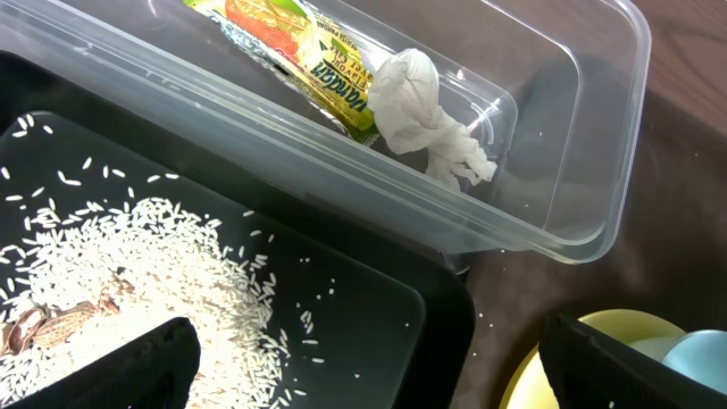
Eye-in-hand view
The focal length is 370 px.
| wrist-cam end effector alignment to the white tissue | Right by 2.6 centimetres, then up by 2.5 centimetres |
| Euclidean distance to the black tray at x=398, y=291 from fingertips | 12.7 centimetres |
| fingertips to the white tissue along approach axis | 12.1 centimetres |
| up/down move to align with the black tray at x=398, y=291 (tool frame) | Down by 7.0 centimetres |
